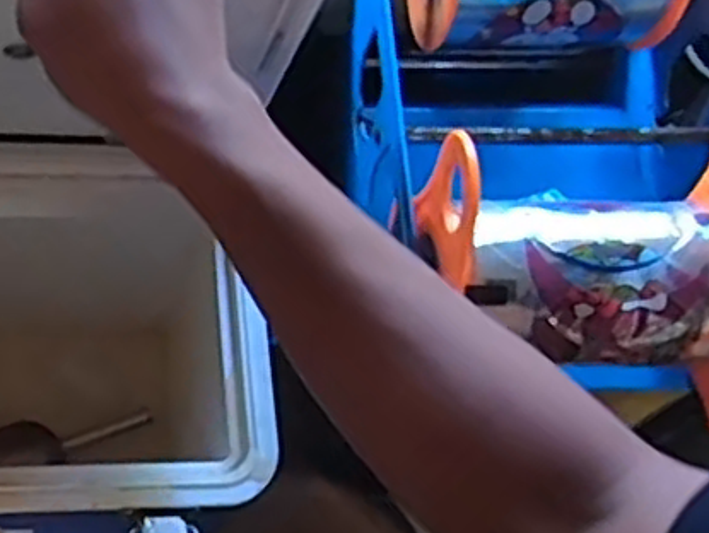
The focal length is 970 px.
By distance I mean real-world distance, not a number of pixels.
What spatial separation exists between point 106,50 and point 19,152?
0.976ft

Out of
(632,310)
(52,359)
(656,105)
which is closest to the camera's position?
(632,310)

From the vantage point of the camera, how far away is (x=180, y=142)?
0.37 meters

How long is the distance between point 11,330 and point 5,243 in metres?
0.08

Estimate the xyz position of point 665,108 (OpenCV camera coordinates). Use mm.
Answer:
(204, -106, 689)

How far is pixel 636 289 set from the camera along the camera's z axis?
19.18 inches

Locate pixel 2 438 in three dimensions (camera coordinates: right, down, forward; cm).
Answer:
(-29.7, 14.6, 78.6)

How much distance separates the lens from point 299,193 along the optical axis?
38.2 cm

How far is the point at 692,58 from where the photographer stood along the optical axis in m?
0.66

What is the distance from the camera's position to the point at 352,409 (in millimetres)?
394

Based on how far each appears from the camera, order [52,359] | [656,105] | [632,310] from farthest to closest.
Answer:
[52,359] > [656,105] > [632,310]

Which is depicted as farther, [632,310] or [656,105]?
[656,105]

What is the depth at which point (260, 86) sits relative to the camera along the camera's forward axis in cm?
58.6

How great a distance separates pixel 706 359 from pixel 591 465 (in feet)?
0.56

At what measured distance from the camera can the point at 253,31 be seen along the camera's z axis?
564 mm

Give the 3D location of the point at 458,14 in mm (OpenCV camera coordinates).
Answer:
(60, -150, 595)

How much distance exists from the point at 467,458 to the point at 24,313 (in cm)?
57.8

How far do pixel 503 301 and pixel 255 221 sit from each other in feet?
0.50

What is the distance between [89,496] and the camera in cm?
55.2

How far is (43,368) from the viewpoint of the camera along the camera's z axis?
2.746ft

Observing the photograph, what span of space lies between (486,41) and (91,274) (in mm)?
421

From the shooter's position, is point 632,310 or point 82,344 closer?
point 632,310
